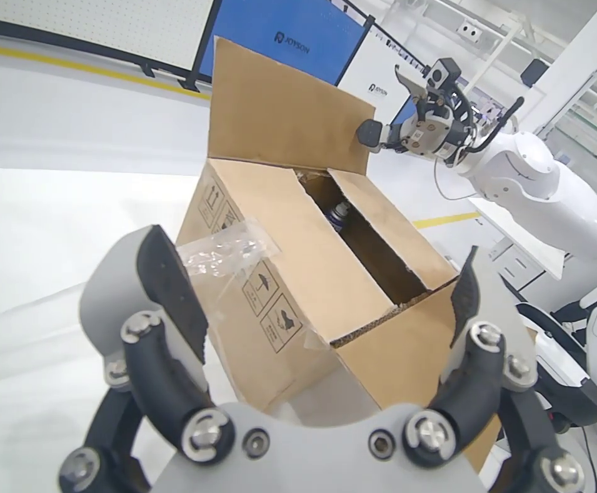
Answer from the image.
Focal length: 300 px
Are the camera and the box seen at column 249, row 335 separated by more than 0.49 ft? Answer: Yes.
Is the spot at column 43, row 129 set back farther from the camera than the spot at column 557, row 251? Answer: No.
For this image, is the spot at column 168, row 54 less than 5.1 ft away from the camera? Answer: No.
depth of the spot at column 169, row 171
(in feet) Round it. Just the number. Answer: 5
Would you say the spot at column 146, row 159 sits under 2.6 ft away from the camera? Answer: No.
